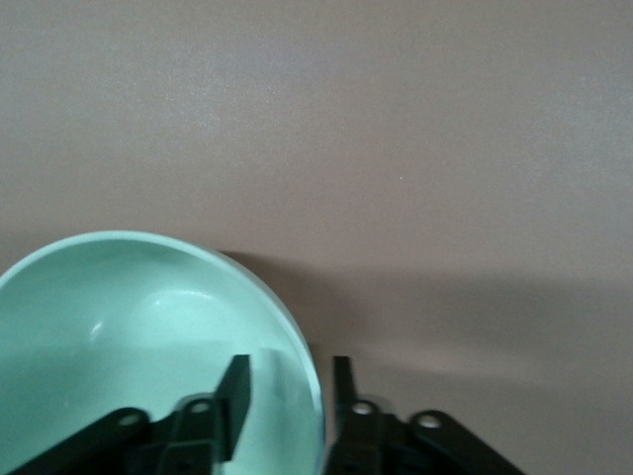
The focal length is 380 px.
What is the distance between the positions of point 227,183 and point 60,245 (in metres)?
0.075

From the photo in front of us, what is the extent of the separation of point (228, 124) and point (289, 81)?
3.4cm

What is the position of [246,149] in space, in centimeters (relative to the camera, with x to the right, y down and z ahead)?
(-3.4, -4.1, 17.8)

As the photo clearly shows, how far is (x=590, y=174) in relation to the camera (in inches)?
6.59

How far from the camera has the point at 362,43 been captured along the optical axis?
169 millimetres

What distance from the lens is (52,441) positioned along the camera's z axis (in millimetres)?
161

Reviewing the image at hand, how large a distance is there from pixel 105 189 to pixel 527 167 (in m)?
0.198

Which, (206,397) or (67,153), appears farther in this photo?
(67,153)

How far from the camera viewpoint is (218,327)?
7.01 inches

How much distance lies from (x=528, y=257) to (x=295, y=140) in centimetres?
11.9

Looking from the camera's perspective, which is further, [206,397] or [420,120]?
[420,120]

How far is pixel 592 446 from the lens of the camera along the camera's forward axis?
0.180m

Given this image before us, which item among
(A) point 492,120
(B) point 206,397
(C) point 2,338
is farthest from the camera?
(A) point 492,120

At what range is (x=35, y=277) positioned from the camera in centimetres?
13.7

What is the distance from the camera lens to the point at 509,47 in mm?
165

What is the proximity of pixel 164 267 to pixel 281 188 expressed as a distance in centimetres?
6.3

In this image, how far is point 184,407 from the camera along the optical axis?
11.7 cm

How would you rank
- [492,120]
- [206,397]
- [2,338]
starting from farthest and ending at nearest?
1. [492,120]
2. [2,338]
3. [206,397]

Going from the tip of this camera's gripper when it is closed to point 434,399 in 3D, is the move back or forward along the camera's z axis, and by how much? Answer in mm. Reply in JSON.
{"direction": "forward", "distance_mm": 19}

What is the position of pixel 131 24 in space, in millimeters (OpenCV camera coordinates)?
(-87, -100, 176)

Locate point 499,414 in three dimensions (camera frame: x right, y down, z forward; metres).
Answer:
(0.087, 0.084, 0.181)

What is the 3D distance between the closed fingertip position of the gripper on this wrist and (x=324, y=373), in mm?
27

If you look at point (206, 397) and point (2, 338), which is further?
point (2, 338)

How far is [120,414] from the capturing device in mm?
111

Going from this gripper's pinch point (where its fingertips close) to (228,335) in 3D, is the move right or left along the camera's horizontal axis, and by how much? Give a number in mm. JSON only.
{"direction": "left", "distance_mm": 31}

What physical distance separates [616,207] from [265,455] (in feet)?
0.626

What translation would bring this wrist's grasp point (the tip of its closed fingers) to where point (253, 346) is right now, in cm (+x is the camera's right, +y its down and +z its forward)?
(-1.9, -1.0, 1.2)
